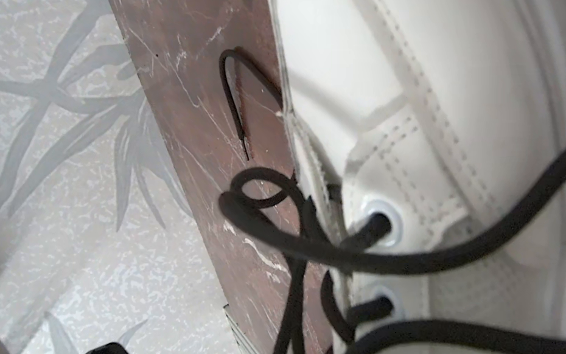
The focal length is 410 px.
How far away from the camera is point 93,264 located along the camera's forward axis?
715mm

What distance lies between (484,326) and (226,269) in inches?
22.39

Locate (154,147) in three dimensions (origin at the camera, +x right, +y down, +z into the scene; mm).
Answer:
(-210, -48, 726)

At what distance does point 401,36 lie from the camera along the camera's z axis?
0.242ft

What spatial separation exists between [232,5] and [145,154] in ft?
1.702

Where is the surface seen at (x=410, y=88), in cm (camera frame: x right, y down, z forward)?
(2.4, -1.6, 7.4)

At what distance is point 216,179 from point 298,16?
37.3 centimetres

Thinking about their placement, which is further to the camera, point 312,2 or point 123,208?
point 123,208

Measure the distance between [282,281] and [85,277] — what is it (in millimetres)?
458

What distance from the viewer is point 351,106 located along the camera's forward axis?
8.8 centimetres

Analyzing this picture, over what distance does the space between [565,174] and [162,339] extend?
80.0cm

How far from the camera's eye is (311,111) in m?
0.105

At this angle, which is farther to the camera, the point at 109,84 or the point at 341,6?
the point at 109,84

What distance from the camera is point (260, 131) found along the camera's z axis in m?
0.288

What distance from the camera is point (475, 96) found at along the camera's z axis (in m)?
0.070

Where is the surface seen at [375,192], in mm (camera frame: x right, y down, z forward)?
(19, 3, 82)

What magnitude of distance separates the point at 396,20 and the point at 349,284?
0.058m

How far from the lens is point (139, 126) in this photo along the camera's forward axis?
713 mm

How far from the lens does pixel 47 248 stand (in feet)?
2.251

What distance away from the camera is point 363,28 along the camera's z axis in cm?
7.9

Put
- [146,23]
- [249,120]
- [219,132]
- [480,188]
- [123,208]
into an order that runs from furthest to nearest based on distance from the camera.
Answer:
[123,208] > [146,23] > [219,132] > [249,120] > [480,188]

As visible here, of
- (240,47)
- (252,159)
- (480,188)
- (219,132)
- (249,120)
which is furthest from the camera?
(219,132)

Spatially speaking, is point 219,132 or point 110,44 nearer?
point 219,132
